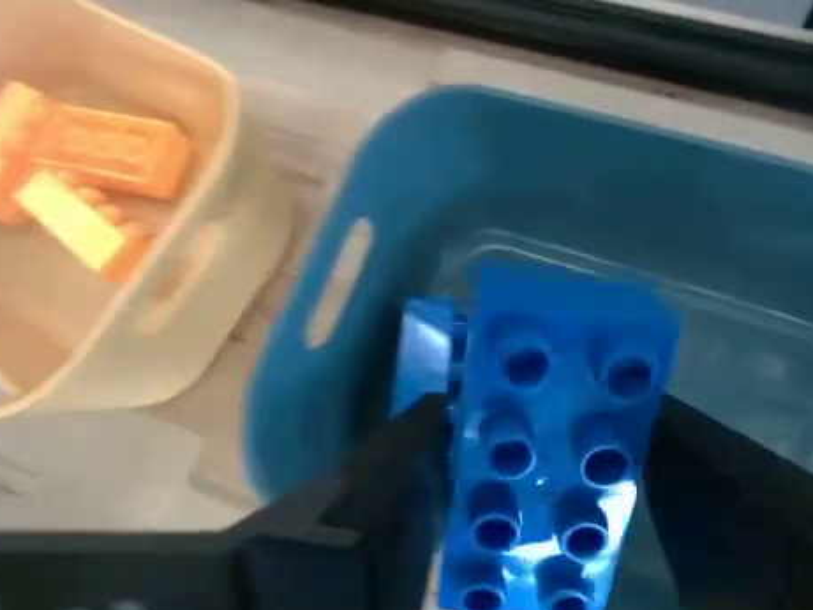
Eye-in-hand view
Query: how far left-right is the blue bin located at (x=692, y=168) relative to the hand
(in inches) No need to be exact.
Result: Maybe 2 in right.
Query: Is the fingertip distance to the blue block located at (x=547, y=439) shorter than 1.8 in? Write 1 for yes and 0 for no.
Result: 1
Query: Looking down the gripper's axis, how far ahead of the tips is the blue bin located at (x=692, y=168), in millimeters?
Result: 96 mm forward.
